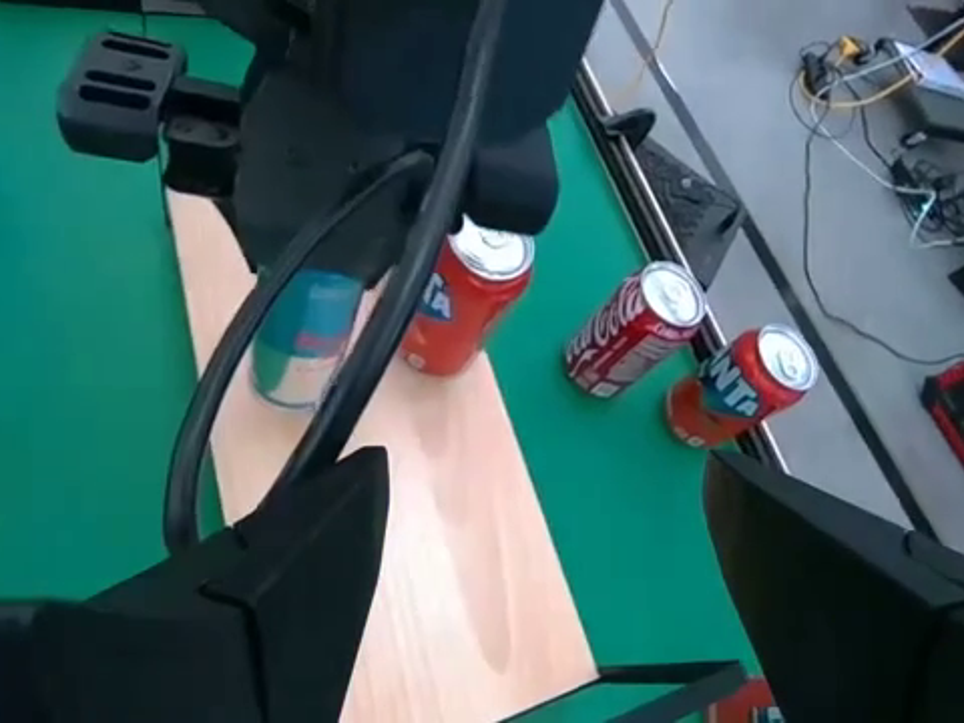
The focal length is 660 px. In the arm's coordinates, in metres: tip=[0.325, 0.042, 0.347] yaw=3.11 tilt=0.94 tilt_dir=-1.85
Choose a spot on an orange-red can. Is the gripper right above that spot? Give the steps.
Orange-red can: at (478, 280)
Going straight down, the gripper lands at: (327, 682)
Offset right in the picture ≈ 0.041 m
Offset up in the picture ≈ 0.190 m
Picture right, in the arm's axes = (cos(yaw), sin(yaw)) = (cos(3.11), sin(3.11)) = (-1.000, 0.032)
Picture up, in the arm's axes = (-sin(yaw), cos(yaw)) = (-0.032, -1.000)
Move = offset right × picture right + offset up × picture up = 0.041 × (-1.000, 0.032) + 0.190 × (-0.032, -1.000) = (-0.047, -0.189) m
New position = tip + move = (0.325, 0.042) + (-0.047, -0.189) = (0.278, -0.147) m
Length of the move = √((-0.047)² + (-0.189)²) = 0.195 m
Lined up (within 0.02 m)? 0.195 ≥ 0.02, so no
